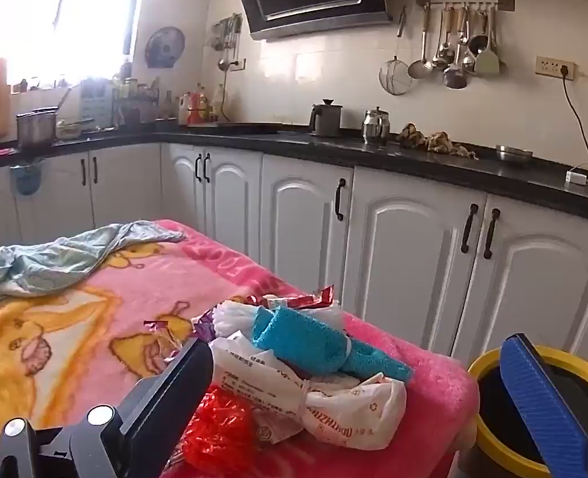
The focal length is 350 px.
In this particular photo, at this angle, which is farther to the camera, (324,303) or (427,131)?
(427,131)

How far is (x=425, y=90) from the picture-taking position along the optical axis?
130.8cm

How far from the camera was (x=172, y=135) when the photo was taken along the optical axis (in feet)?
5.376

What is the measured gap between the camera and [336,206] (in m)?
1.052

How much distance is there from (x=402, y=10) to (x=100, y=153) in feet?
5.133

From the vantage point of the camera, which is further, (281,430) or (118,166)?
(118,166)

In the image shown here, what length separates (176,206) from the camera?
177.2 cm

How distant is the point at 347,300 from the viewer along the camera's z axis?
44.25 inches

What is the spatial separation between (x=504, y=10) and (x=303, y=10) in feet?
3.173

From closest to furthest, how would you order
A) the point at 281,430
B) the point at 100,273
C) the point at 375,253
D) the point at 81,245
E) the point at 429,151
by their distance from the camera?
the point at 281,430 → the point at 100,273 → the point at 81,245 → the point at 375,253 → the point at 429,151

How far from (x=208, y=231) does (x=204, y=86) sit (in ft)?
4.135

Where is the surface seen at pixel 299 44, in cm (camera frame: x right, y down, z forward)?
(-0.7, -104.9, 171.1)

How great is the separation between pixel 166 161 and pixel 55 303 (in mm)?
1419

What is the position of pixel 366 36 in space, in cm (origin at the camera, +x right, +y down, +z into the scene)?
(30.1, -95.1, 143.0)

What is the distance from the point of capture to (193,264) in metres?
0.626

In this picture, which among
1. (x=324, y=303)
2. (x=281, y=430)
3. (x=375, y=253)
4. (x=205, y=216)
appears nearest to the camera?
(x=281, y=430)

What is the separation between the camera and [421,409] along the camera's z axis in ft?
0.994

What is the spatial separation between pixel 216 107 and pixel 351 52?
3.252 ft

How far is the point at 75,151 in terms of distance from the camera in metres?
1.434

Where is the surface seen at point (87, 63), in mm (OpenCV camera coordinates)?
(-1322, -1062, 1714)

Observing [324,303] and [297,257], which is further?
[297,257]

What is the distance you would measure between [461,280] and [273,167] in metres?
0.731

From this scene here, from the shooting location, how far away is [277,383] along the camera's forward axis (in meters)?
0.261
